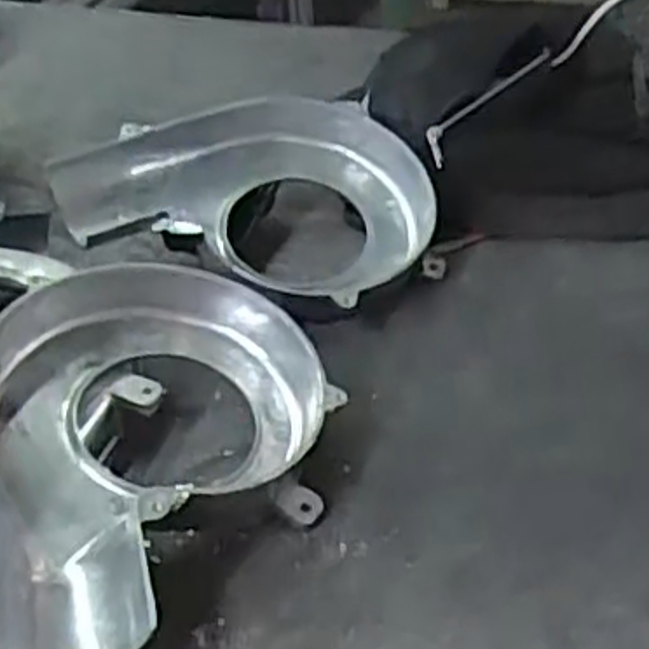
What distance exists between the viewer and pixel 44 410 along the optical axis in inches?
17.95

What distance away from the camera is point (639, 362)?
513 millimetres

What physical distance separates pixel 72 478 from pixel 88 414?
43 mm

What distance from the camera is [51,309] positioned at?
473mm

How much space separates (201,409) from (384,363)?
3.75 inches

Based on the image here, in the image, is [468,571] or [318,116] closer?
[468,571]

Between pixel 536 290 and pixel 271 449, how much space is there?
0.596 feet

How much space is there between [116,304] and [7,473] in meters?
0.106

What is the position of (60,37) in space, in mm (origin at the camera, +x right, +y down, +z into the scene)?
(-231, -250, 894)

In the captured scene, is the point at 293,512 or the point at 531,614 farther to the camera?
the point at 293,512

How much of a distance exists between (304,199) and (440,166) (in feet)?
0.288

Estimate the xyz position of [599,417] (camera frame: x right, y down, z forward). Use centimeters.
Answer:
(12.7, 4.3, 48.2)

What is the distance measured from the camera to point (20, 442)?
43.6 centimetres

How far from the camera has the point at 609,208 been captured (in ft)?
2.024

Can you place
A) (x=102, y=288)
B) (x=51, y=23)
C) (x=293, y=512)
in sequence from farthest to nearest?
1. (x=51, y=23)
2. (x=102, y=288)
3. (x=293, y=512)

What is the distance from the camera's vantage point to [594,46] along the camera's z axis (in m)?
0.722

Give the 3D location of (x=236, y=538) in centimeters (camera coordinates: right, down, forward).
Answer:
(-3.7, 9.1, 43.5)

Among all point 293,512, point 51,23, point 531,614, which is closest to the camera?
point 531,614

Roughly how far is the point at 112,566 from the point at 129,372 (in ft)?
0.360

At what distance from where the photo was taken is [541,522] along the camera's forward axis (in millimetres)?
436

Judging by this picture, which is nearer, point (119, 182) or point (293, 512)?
point (293, 512)

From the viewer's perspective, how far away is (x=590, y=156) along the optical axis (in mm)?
640

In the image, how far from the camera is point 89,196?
0.578m
